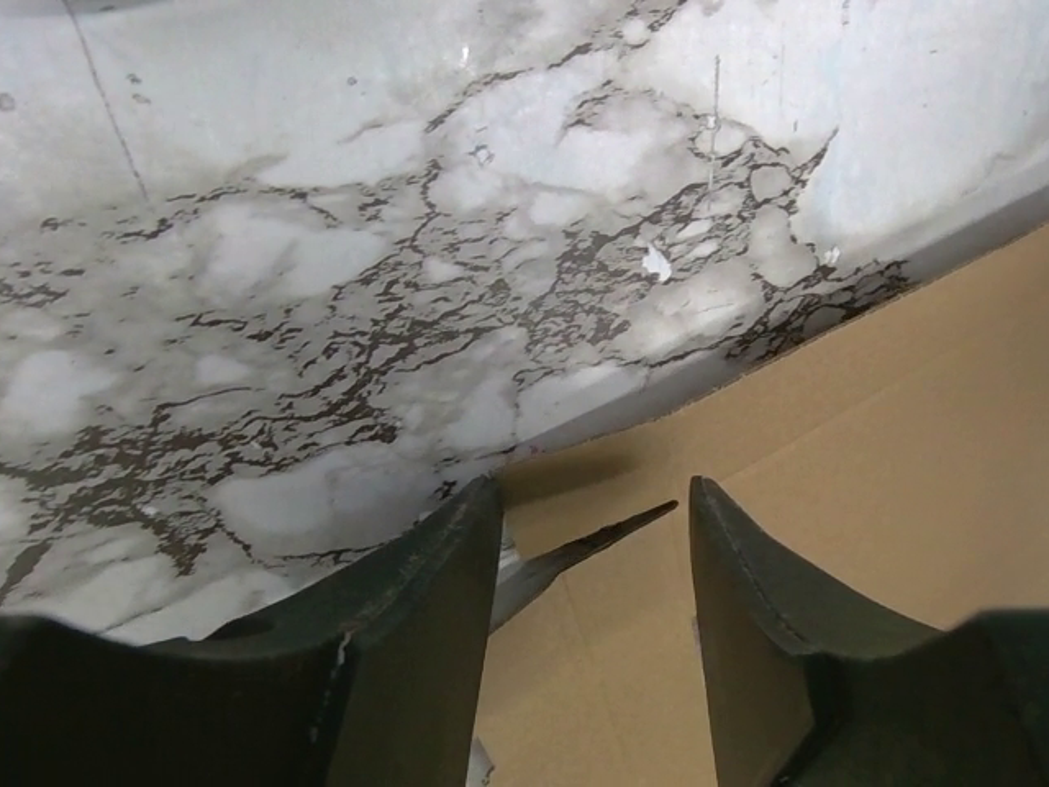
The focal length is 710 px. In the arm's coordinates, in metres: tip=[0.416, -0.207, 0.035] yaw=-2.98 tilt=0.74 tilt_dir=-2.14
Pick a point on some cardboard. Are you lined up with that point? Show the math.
Cardboard: pixel (923, 446)
Spot straight below the gripper: (565, 469)
Gap right in the image: about 0.128 m
Gap up in the image: about -0.023 m (measured parallel to the ground, though from here the point appears above the landing spot)
Image right, in the arm's axes = (cos(yaw), sin(yaw)) = (cos(-2.98), sin(-2.98)) = (-0.987, -0.161)
Image up, in the arm's axes = (-sin(yaw), cos(yaw)) = (0.161, -0.987)
Move = gap right * image right + gap up * image up = 0.128 * (-0.987, -0.161) + (-0.023) * (0.161, -0.987) = (-0.130, 0.002) m
Target = tip + move = (0.416, -0.207) + (-0.130, 0.002) = (0.286, -0.205) m
Distance to move = sqrt((-0.130)^2 + 0.002^2) = 0.130 m
Lined up (within 0.02 m)? 0.130 >= 0.02, so no
